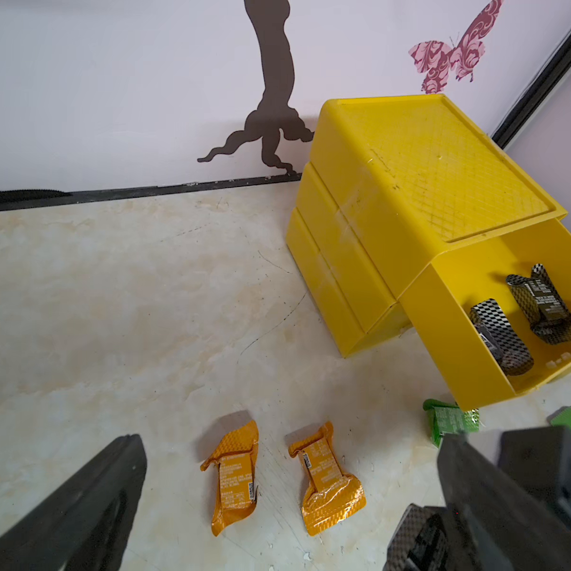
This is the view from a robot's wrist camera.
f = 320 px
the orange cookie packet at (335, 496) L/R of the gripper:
right
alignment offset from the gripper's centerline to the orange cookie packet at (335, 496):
55 millimetres right and 261 millimetres down
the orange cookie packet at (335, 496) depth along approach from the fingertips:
139 millimetres
